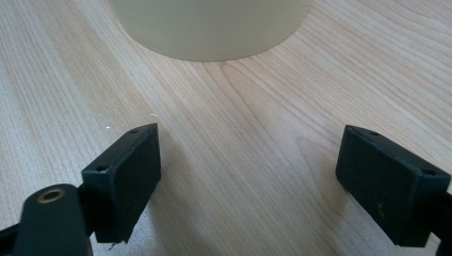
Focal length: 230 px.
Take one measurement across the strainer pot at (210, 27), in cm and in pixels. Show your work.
Actual size ≈ 10.3 cm
Opposite edges: (125, 30), (295, 30)
Apparent size = 295 - 125 = 170 px
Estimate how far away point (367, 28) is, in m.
0.146
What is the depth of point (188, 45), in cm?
12.2
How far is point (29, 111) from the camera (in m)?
0.117
